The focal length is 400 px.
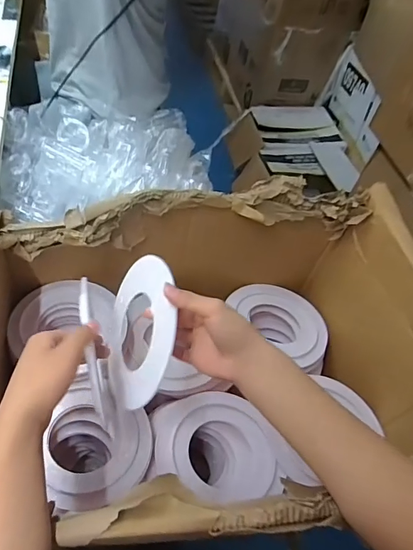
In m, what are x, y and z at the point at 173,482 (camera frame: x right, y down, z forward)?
(-0.034, 0.212, 0.380)

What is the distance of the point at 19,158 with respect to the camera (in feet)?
2.558

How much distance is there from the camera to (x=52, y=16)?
1.005m

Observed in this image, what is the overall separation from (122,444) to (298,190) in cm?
49.1

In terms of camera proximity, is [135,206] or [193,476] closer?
[193,476]

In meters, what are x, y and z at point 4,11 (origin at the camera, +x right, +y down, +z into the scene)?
(-0.557, -0.704, 1.128)

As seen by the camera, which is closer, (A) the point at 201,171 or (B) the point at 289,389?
(B) the point at 289,389

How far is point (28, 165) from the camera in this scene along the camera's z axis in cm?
78.3

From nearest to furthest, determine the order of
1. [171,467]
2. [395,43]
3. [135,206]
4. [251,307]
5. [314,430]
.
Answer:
1. [314,430]
2. [171,467]
3. [135,206]
4. [251,307]
5. [395,43]

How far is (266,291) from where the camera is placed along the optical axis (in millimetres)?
811

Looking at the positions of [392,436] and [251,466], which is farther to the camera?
[392,436]

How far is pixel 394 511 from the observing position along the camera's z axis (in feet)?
1.170

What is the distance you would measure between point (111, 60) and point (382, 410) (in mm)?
918

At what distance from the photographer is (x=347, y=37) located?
1.968 metres

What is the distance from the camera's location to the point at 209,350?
1.479ft

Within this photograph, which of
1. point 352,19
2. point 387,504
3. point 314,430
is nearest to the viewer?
point 387,504

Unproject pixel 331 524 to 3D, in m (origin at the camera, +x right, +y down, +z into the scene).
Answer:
(0.118, 0.241, 0.378)

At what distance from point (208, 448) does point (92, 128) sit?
74.1 centimetres

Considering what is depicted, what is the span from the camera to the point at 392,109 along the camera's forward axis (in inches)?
52.22

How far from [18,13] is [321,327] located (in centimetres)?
114.6

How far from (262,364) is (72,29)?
97.5 cm

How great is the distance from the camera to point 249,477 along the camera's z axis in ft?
1.944

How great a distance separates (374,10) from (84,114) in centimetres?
136.9
